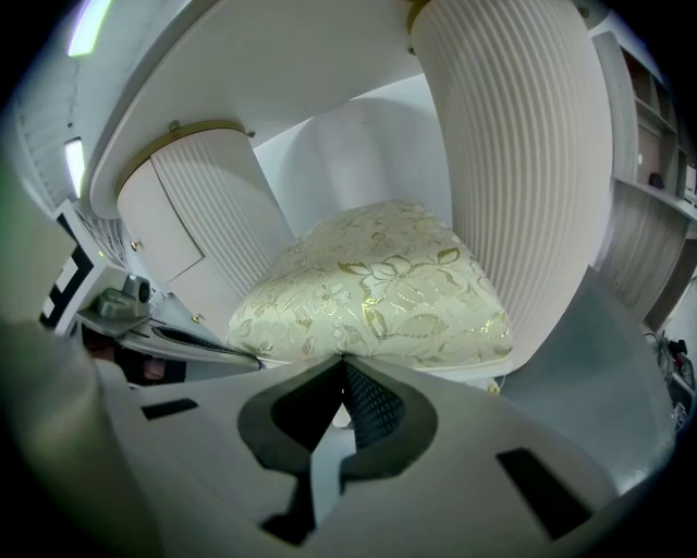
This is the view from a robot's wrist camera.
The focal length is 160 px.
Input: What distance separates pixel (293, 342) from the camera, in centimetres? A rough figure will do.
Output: 12
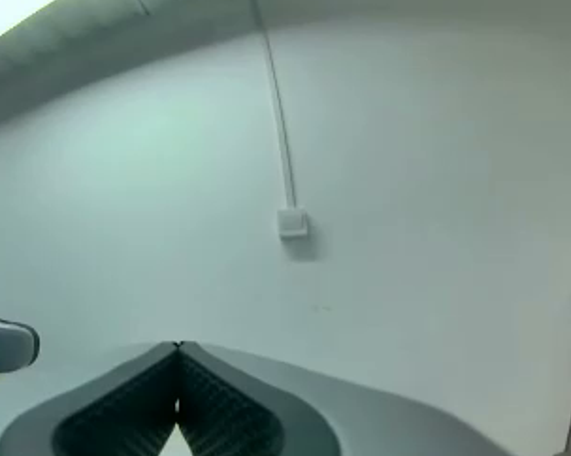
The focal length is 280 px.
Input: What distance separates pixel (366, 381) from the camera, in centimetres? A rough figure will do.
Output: 83
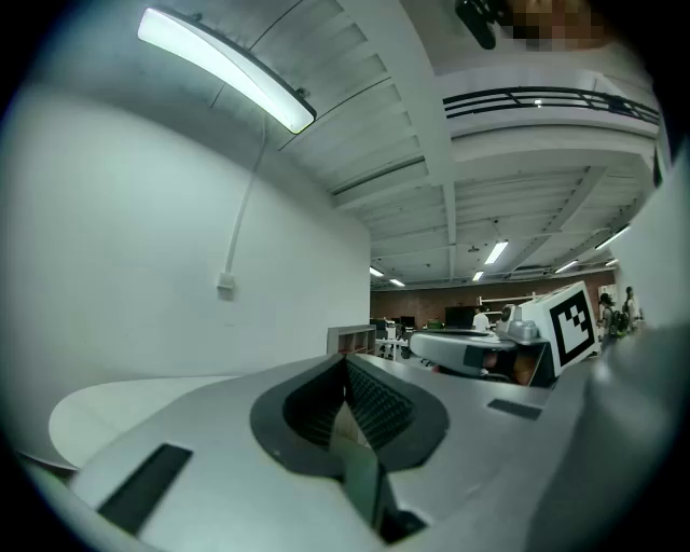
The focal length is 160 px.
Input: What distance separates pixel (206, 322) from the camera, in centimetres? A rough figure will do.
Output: 73
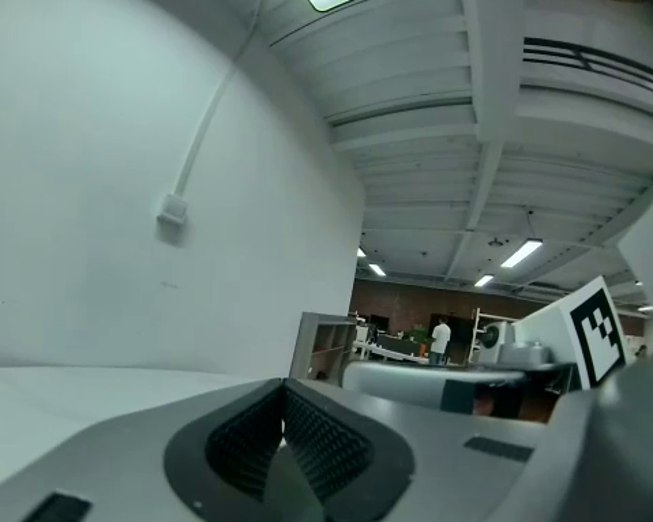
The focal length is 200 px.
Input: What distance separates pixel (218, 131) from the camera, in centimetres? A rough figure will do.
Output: 71
